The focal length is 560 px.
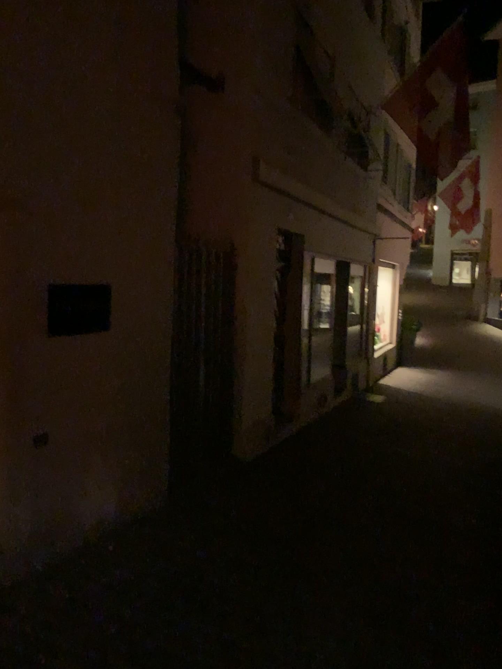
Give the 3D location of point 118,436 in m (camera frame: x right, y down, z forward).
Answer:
(-0.91, 0.76, 3.83)

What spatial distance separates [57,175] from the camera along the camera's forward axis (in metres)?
3.12

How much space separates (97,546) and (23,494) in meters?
0.63

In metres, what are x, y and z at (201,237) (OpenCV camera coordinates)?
(-0.41, -0.76, 4.72)

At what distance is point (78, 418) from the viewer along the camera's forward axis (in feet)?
11.4

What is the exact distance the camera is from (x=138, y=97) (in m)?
3.70

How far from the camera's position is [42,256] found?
309cm

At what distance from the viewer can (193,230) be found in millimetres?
4594

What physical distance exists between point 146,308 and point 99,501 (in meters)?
1.36

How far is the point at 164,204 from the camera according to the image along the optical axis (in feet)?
13.3

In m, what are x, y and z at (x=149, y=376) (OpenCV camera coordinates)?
(-0.74, 0.36, 4.09)

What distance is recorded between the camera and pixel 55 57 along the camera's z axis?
3.01 m

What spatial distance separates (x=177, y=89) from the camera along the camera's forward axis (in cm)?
402

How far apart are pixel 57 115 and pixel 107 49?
630 mm

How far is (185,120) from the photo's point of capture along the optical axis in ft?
13.7
